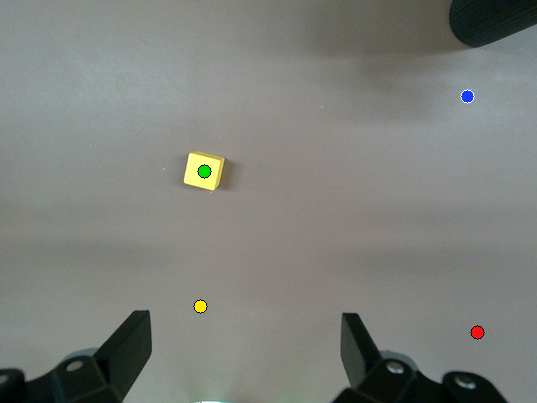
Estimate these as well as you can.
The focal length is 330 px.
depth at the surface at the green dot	50.3cm
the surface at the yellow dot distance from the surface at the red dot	52.1cm
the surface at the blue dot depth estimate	51.4cm
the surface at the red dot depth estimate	60.1cm
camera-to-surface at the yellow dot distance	61.0cm
